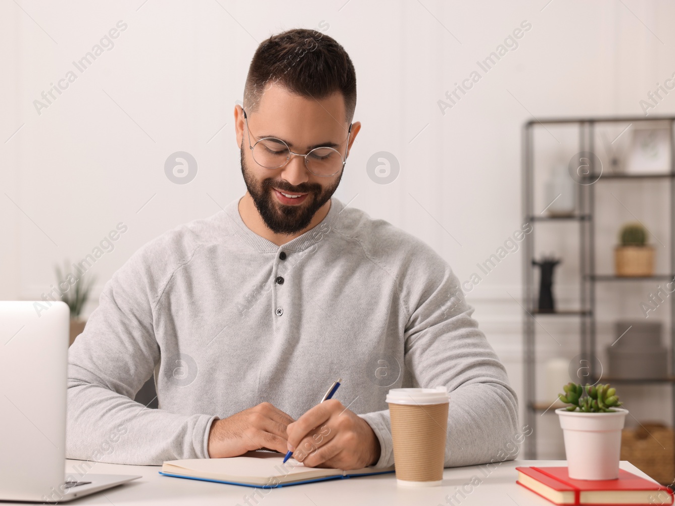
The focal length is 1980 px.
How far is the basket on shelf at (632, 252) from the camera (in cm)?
688.0
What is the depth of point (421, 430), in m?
2.732
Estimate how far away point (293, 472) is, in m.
2.779
